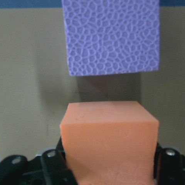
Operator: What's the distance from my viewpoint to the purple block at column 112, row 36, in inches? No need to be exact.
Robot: 4
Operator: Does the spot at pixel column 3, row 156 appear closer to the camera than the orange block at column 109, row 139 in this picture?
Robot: nope
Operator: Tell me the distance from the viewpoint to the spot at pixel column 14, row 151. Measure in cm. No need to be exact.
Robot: 19
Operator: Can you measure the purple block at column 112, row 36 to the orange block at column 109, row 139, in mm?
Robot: 65
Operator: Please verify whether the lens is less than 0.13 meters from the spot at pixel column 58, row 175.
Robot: yep
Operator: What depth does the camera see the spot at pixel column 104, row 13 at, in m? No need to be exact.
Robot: 0.11
